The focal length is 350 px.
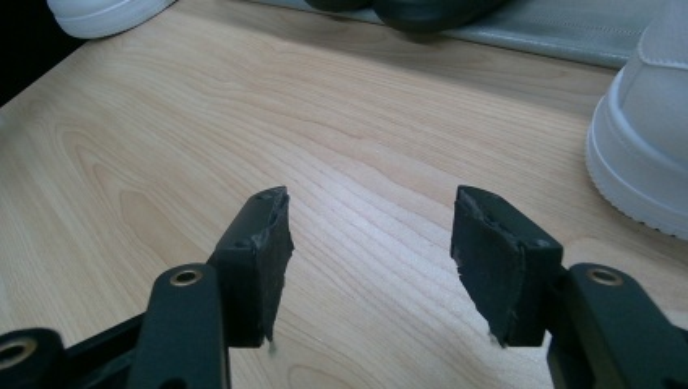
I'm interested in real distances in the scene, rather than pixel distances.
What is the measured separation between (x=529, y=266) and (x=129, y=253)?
0.250 meters

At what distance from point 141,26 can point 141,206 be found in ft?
1.021

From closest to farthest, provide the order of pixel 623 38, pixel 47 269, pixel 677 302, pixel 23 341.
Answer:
pixel 23 341 < pixel 677 302 < pixel 623 38 < pixel 47 269

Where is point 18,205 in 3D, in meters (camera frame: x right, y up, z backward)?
(-0.288, -0.010, -0.310)

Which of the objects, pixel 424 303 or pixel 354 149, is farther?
pixel 354 149

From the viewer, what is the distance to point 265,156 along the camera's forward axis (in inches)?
9.84

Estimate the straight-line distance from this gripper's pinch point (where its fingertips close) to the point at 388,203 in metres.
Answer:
0.089

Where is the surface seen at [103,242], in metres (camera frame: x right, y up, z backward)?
(-0.173, -0.035, -0.252)

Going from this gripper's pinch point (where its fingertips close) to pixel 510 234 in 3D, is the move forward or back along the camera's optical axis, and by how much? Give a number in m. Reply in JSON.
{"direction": "back", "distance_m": 0.038}

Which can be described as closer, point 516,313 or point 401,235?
point 516,313

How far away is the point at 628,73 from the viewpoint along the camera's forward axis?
13.5 centimetres

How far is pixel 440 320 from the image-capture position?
158mm

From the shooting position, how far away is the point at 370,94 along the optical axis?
25.2 centimetres

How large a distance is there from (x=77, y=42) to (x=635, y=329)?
638mm

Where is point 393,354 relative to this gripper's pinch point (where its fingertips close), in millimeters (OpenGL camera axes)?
(14, -65, -44)

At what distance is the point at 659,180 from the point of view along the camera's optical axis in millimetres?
130

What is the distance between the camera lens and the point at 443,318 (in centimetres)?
15.8

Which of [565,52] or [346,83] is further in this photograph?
[346,83]

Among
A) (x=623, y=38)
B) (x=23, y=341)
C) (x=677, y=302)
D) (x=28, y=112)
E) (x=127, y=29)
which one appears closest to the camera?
(x=23, y=341)

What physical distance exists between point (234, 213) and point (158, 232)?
0.059 meters

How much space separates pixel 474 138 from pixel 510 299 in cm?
14.9

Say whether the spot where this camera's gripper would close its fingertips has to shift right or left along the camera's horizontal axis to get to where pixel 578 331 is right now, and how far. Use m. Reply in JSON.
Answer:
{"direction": "right", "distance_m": 0.031}

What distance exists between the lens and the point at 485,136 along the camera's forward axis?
204 millimetres

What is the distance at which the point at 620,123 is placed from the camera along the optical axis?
0.138 m

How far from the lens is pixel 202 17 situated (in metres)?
0.409

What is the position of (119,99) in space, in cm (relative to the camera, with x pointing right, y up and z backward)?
(-23.1, 9.7, -36.1)

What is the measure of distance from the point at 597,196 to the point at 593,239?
0.023 metres
